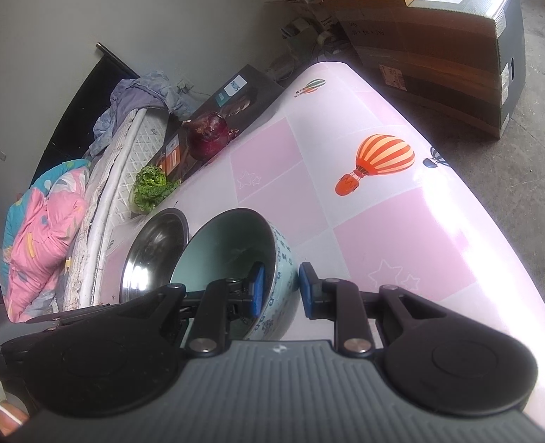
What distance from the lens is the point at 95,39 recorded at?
1099 mm

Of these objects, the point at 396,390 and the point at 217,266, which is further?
the point at 217,266

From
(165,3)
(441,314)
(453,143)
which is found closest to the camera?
(441,314)

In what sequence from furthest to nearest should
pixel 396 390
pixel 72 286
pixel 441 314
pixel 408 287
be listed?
pixel 72 286 > pixel 408 287 > pixel 441 314 > pixel 396 390

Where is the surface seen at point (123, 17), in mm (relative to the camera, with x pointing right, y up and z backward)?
(-938, 1238, -1052)

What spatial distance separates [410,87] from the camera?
0.74 meters

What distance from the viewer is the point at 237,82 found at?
0.67m

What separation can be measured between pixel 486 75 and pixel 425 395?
73.0cm

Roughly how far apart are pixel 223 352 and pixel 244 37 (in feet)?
5.78

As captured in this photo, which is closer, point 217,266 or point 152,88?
point 217,266

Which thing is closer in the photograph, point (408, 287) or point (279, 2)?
point (408, 287)

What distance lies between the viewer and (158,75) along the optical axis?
1273 millimetres

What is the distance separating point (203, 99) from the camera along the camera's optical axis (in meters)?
1.62

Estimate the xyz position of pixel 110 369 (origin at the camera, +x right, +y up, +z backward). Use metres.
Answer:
(-0.036, -0.034, -0.044)

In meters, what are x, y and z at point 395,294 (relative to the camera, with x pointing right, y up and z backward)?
(0.041, -0.025, -0.079)

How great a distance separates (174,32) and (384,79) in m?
1.28

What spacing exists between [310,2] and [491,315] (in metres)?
1.40

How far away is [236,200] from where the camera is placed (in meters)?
0.33

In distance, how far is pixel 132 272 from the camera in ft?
1.15

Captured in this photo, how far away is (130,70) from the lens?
1.33 metres

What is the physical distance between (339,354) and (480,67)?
71.9 cm

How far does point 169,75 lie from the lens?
1.45 meters

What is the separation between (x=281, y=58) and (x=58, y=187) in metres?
1.49
